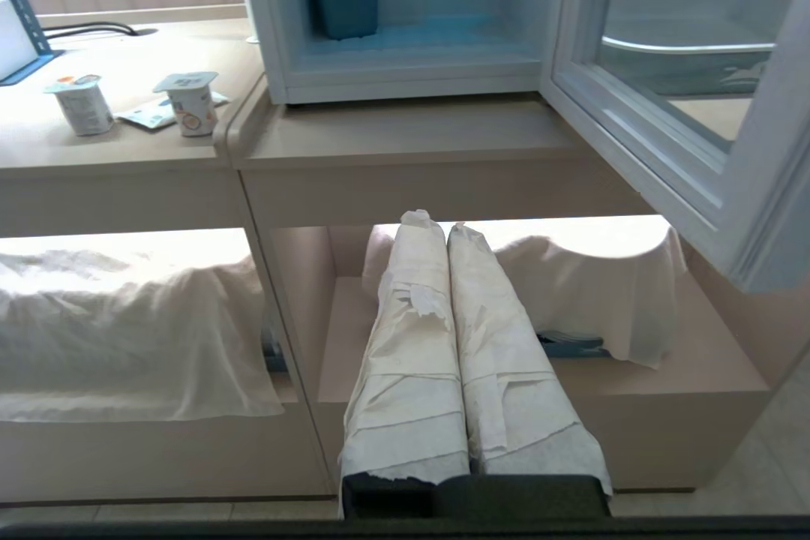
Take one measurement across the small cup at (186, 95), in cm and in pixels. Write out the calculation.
True span ≈ 7.4 cm
Edge pixels: (186, 73), (186, 136)
Span in the image = 136 - 73 = 63 px
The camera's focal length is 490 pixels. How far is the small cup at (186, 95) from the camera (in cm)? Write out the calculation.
Depth = focal length * true span / span in the image = 490 * 7.4 / 63 = 57.6 cm
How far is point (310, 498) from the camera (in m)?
1.12
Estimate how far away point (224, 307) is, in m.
0.84
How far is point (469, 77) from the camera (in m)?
0.61
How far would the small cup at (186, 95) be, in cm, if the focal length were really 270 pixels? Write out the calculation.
Depth = focal length * true span / span in the image = 270 * 7.4 / 63 = 31.7 cm
